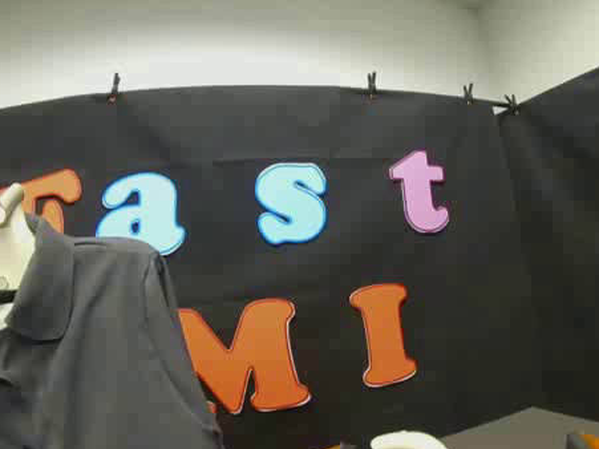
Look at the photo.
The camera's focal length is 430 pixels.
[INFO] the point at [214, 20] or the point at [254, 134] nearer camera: the point at [254, 134]
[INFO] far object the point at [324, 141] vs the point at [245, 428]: the point at [324, 141]
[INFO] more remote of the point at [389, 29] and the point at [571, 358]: the point at [389, 29]
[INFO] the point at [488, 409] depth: 1.19 m
